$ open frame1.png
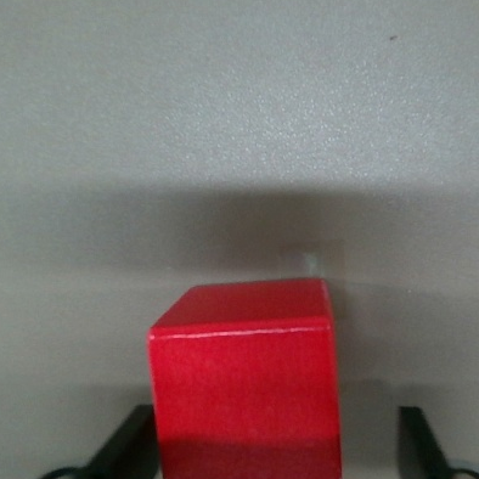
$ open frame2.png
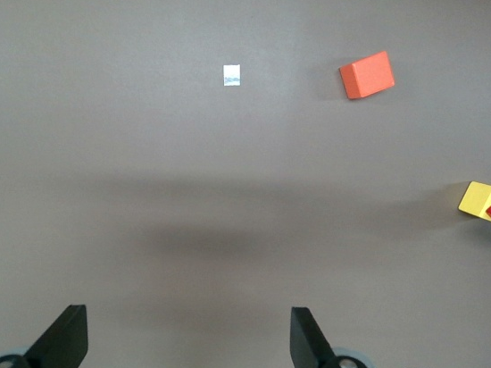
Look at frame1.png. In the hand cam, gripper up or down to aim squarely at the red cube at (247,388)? up
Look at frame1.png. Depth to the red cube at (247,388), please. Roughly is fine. approximately 5 inches
